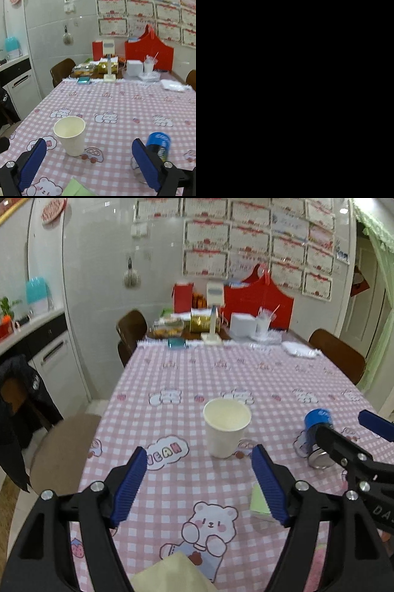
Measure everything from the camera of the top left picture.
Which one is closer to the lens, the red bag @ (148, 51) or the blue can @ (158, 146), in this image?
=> the blue can
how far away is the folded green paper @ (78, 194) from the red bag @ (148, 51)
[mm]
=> 973 millimetres
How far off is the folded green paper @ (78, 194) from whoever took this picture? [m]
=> 0.156 metres
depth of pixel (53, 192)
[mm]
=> 195 millimetres
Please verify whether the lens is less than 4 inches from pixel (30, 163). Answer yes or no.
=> yes
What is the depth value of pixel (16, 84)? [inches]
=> 42.7 inches
